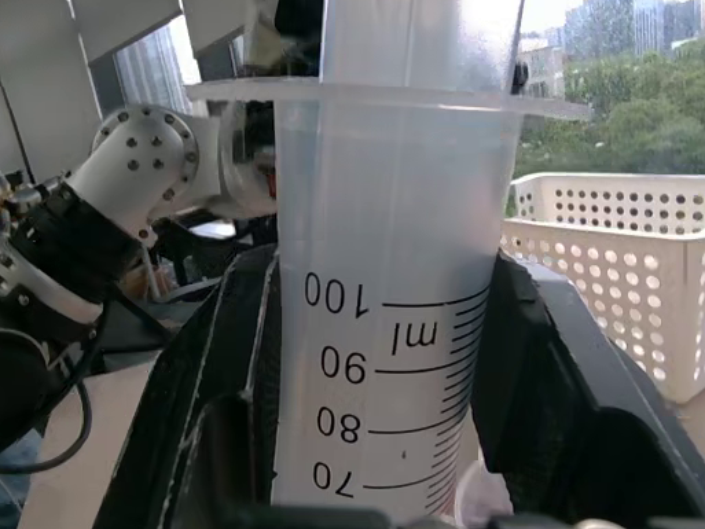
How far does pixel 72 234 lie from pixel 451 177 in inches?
9.66

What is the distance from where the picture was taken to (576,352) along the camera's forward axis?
6.8 centimetres

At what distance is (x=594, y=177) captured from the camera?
1.938ft

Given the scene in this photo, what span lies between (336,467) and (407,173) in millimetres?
52

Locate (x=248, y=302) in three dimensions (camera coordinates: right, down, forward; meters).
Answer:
(-0.015, 0.005, 0.077)

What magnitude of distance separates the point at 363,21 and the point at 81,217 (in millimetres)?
238

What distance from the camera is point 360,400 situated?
0.085 meters

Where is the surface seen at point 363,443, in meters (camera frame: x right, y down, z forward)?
(0.002, 0.029, 0.089)

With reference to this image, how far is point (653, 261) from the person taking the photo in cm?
37.9

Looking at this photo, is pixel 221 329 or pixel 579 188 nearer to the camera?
pixel 221 329

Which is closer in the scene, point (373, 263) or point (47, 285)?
point (373, 263)

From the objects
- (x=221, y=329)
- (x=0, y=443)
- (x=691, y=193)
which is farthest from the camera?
(x=691, y=193)

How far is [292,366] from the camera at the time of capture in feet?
0.291

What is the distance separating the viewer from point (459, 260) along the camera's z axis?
0.261ft

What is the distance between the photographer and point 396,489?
0.310 feet

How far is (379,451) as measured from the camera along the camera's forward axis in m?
0.090

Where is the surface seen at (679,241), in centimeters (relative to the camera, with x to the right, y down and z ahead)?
(21.3, -1.6, 36.6)

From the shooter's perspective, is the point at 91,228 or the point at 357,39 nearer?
the point at 357,39

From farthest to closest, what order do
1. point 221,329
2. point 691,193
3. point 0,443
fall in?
point 691,193 > point 0,443 > point 221,329

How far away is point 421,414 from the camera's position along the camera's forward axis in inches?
3.42

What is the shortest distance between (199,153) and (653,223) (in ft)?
1.567

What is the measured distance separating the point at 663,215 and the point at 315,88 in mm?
577

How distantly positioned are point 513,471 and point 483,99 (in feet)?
0.173
